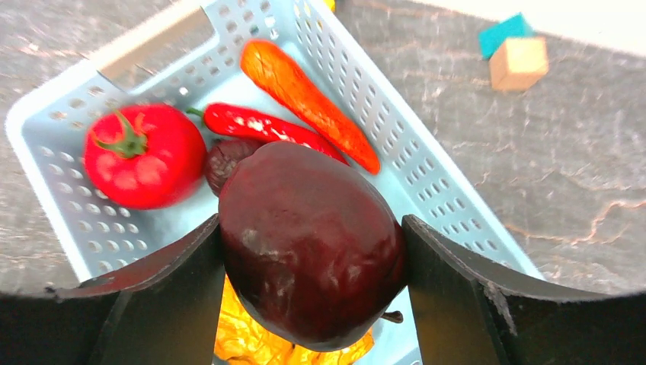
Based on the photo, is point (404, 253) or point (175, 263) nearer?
point (175, 263)

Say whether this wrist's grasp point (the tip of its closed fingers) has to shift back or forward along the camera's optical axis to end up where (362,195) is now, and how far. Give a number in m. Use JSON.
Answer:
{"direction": "back", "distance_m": 0.026}

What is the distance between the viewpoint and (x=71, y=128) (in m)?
0.230

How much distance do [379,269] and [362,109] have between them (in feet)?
0.512

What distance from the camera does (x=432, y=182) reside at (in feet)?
0.694

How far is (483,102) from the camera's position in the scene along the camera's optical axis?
281 mm

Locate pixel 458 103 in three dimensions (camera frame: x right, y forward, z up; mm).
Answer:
(118, 282, 69)

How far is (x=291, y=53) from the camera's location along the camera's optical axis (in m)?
0.293

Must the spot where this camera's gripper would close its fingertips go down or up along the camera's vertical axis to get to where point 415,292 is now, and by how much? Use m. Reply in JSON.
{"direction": "down", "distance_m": 0.024}

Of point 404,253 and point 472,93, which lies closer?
point 404,253

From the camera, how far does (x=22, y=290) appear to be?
0.267 meters

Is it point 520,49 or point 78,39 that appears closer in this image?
point 520,49

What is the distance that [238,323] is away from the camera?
0.225 metres

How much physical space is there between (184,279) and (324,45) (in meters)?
0.196

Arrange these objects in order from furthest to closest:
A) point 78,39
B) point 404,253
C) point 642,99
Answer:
point 78,39 > point 642,99 > point 404,253

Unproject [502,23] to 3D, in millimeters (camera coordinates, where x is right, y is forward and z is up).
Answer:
(154, 277, 136)

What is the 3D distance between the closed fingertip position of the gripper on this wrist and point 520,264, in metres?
0.114

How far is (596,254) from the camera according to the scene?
0.832 ft

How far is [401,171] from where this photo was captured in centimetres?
24.8

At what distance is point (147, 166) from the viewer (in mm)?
216

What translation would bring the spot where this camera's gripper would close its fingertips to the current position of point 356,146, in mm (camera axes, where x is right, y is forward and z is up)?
(28, 105, 46)

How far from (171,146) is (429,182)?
0.572 ft

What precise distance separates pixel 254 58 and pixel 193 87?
0.192 ft

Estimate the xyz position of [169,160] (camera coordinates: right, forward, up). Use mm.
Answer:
(-102, 220, 16)

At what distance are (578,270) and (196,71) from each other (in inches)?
13.22

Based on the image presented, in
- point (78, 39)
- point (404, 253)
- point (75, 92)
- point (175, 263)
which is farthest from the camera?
point (78, 39)

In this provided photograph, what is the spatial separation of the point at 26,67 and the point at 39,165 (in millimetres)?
179
